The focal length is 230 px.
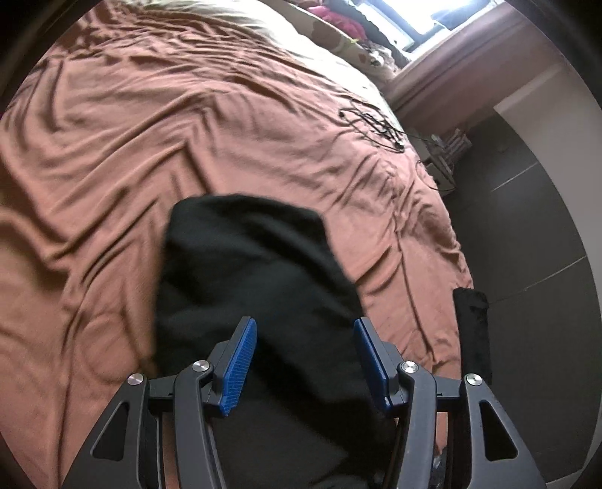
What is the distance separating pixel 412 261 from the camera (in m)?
0.404

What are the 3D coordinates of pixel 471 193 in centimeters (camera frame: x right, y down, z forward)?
(123.8, -49.3, 131.1)

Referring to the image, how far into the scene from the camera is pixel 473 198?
4.247 ft

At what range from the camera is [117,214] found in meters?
0.153

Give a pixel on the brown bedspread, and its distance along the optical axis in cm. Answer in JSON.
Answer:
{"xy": [151, 132], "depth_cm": 19.8}

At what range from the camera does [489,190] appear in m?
1.185

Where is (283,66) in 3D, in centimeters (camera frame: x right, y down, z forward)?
(-5.1, -51.1, 44.7)

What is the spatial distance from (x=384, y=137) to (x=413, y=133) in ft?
3.504

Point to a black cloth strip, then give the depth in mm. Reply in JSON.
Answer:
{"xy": [472, 331], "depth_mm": 440}

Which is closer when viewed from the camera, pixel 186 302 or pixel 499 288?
pixel 186 302

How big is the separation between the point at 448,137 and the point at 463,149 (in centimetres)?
16.2

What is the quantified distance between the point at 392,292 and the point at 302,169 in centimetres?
22.8

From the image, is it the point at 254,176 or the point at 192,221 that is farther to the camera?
the point at 254,176

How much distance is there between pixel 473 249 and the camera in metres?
1.260

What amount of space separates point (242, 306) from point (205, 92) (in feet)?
1.027

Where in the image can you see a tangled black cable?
(373, 124)

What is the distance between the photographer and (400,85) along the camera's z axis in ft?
3.438

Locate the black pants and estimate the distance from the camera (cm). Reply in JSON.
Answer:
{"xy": [248, 263], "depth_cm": 18.1}

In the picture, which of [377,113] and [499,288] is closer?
[377,113]

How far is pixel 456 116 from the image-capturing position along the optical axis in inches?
46.59

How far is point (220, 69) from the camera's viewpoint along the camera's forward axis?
30.4 centimetres
